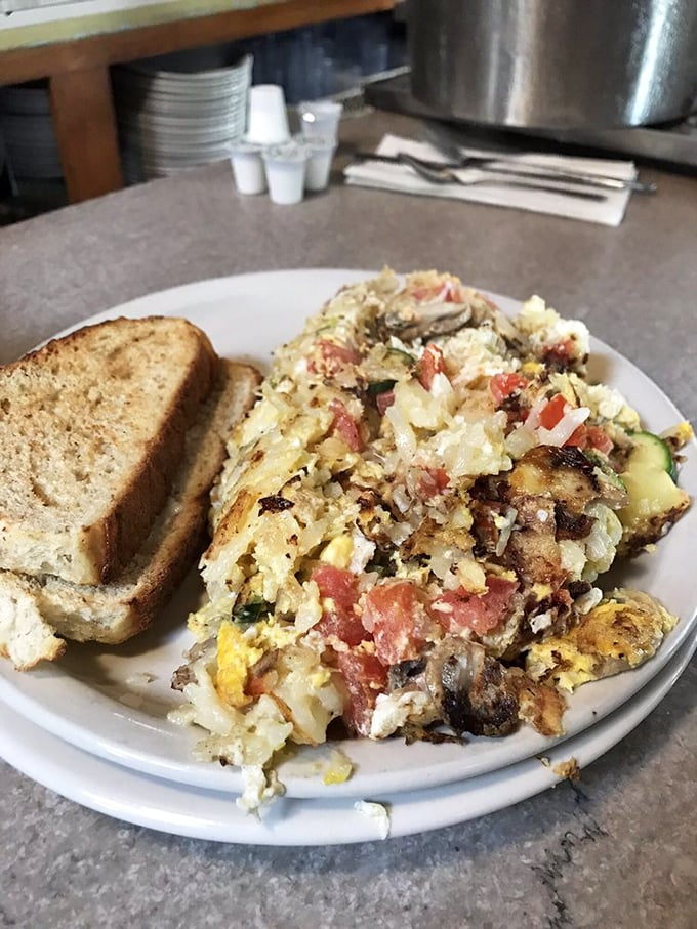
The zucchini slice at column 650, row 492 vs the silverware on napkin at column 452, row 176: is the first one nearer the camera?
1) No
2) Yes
2
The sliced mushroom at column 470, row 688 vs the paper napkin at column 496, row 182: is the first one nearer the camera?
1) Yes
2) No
1
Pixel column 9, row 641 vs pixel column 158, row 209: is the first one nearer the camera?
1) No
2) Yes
2
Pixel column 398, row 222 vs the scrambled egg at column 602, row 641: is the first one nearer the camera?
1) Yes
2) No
2
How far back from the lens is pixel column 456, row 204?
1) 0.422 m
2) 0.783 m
2
